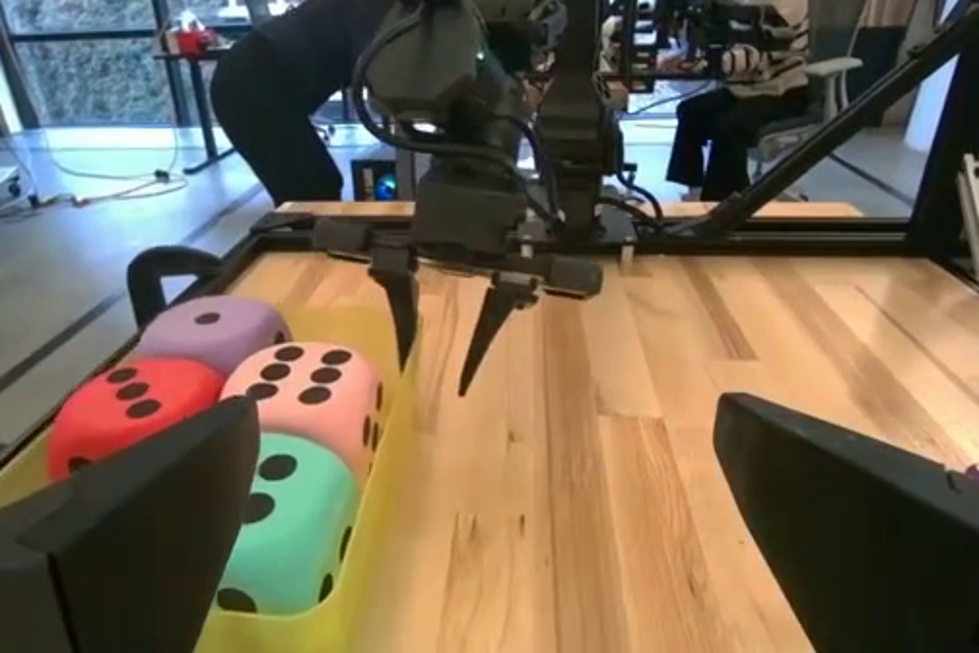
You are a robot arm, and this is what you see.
Query: Which side of the gripper, from the camera's view, would a correct description put the pink die at 311,383 on, left or right?
Result: left
Query: Is pulling the pink die at 311,383 to the left in the photo a way to move it away from the dice at 152,391?
Result: no
Query: Would cropping away the left half of this picture keep the dice at 152,391 in view?
Result: no
